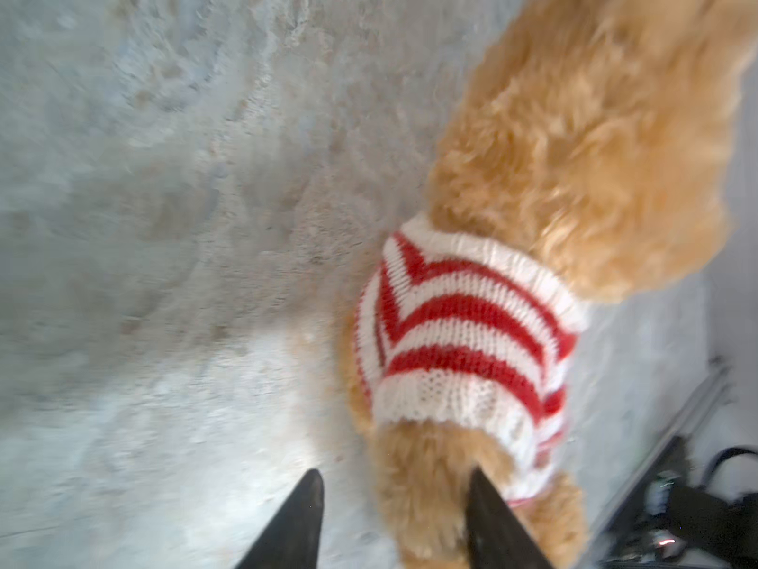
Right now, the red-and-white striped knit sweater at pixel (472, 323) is five centimetres from the gripper tips.
